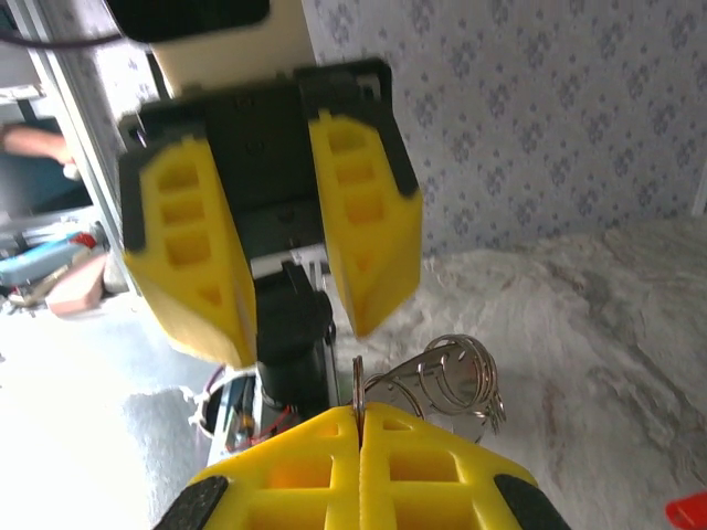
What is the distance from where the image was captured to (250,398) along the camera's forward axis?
475 millimetres

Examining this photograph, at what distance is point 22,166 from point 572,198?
1.325m

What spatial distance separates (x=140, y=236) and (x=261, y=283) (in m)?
0.289

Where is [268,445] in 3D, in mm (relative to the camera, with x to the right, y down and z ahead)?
(-15, 31, 74)

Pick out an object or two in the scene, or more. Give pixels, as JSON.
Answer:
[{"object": "keyring", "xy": [456, 375]}]

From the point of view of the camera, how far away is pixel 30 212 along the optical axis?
3.756 ft

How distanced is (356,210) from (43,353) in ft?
2.164

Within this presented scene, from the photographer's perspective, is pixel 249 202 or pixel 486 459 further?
pixel 249 202

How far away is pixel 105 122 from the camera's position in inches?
23.98

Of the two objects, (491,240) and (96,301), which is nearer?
(96,301)

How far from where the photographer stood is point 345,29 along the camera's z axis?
0.595 meters

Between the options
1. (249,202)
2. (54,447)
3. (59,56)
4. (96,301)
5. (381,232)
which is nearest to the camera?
(381,232)

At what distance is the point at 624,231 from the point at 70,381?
33.48 inches

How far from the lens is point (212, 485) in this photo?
0.062 m

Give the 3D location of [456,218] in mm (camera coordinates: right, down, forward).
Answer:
(176, -82, 748)

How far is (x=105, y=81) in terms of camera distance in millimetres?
587

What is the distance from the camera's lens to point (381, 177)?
0.118 meters

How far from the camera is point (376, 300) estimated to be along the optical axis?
0.105 meters
